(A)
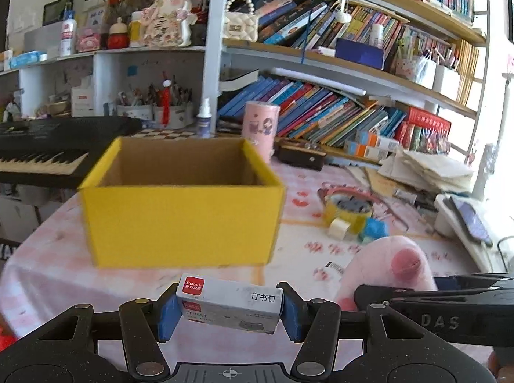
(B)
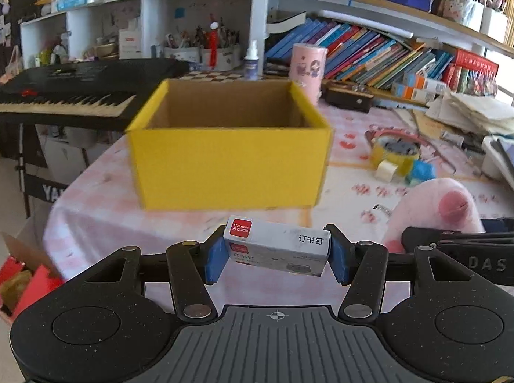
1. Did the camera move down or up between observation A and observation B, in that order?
down
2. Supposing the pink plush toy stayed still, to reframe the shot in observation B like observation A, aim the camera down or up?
up
